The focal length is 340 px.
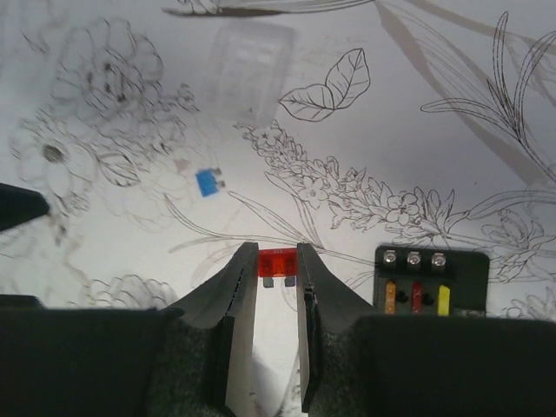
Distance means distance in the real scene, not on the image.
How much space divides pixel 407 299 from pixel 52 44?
34.9 cm

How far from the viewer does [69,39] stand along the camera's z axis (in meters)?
0.29

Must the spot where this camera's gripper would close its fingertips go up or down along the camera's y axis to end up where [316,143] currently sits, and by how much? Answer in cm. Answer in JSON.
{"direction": "up", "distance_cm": 6.5}

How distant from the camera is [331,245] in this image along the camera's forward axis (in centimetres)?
24.3

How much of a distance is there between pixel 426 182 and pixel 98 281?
0.917 ft

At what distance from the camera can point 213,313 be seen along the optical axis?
7.4cm

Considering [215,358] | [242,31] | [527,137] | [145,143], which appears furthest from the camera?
[145,143]

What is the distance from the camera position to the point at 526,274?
21.3 cm

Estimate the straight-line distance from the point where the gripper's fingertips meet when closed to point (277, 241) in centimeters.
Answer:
10.4

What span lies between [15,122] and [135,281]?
0.19m

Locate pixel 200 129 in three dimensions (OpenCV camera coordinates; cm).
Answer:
(-6.2, -6.3, 26.2)

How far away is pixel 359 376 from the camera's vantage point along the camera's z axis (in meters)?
0.04

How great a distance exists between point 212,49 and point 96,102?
11.2 cm

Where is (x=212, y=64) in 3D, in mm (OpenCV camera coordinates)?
(-51, -109, 255)

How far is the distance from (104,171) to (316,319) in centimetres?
27.3

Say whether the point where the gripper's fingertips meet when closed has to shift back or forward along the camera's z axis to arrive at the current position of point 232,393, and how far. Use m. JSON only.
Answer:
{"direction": "back", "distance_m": 0.078}

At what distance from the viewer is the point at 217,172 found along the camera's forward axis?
260mm

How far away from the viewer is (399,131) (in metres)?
0.23

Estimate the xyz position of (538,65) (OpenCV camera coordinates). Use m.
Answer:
(0.154, -0.087, 0.202)

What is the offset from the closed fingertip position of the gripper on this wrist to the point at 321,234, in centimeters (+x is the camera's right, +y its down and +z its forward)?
(3.4, -0.1, 9.5)

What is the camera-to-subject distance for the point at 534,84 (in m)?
0.20

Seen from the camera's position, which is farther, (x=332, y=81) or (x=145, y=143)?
(x=145, y=143)

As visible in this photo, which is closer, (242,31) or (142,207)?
(242,31)

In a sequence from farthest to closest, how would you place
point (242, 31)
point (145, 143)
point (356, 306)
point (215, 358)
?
point (145, 143) > point (242, 31) > point (356, 306) > point (215, 358)

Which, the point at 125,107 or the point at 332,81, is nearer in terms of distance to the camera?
the point at 332,81

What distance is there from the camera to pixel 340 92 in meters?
0.23

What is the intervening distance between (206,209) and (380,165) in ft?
0.44
